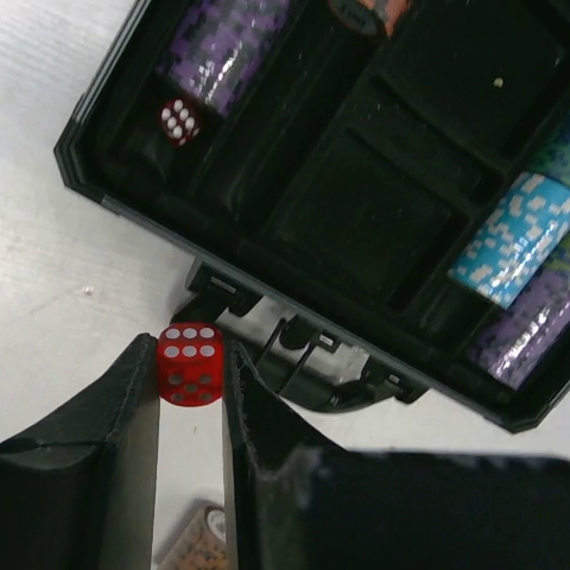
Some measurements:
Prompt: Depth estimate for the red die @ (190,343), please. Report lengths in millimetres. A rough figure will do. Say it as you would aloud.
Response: One hundred thirty-four millimetres

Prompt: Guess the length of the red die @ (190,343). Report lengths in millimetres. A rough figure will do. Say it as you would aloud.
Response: Twenty-two millimetres

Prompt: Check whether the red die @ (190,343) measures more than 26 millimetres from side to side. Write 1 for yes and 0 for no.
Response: 0

